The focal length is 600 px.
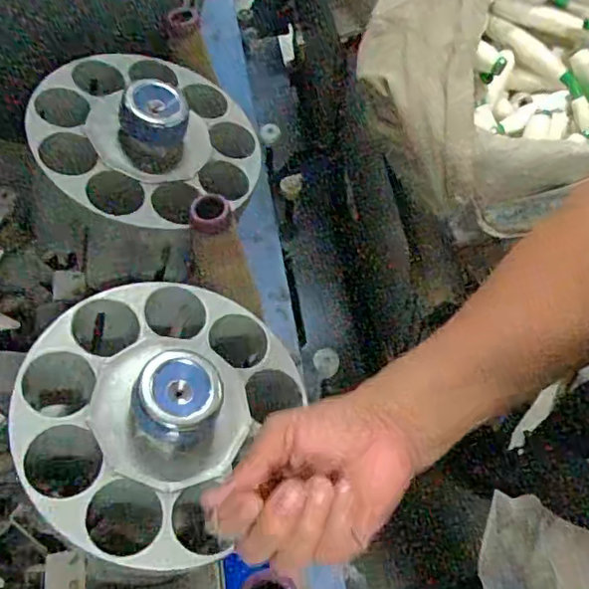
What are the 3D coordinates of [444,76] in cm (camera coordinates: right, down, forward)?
(19.8, -28.9, 79.4)

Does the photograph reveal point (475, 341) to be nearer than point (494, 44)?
Yes

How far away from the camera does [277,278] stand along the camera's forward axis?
3.672 ft

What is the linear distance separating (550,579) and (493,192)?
47.5cm

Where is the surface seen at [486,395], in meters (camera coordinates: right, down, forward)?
(0.108, 0.057, 0.340)

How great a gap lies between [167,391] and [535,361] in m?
0.276

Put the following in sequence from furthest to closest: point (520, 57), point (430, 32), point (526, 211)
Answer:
point (520, 57) > point (430, 32) > point (526, 211)

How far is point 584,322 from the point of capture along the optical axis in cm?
33.2

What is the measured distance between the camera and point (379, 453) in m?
0.333

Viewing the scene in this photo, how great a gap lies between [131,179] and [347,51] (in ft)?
2.239

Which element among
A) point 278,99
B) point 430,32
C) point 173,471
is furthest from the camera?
point 278,99

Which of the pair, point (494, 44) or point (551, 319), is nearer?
point (551, 319)

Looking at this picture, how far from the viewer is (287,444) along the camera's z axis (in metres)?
0.327

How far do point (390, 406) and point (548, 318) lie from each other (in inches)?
4.03

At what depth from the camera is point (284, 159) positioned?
1.368m

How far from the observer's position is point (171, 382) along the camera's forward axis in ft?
1.570

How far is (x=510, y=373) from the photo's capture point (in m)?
0.339

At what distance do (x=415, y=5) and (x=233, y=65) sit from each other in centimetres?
77.9

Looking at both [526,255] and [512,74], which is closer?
[526,255]

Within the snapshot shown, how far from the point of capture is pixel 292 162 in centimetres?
136.6

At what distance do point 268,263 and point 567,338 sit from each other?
0.798 meters

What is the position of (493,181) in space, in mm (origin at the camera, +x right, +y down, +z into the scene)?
(243, -137, 730)

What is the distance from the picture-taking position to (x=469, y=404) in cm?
34.0
